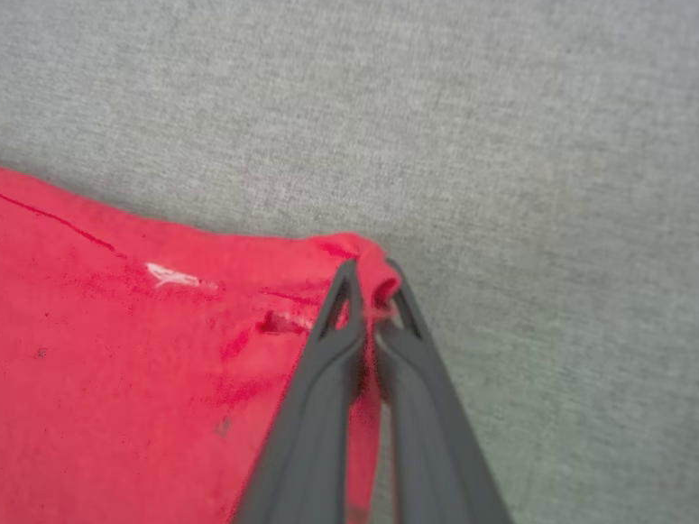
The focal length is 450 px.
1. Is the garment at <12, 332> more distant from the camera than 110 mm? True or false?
true
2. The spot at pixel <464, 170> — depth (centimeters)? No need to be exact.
~14 cm
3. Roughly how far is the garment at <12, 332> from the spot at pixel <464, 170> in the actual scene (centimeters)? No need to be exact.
~16 cm
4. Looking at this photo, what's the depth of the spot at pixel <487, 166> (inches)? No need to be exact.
~5 in
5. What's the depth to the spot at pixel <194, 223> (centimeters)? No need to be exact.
~15 cm
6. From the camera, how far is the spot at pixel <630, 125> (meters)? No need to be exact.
~0.13 m
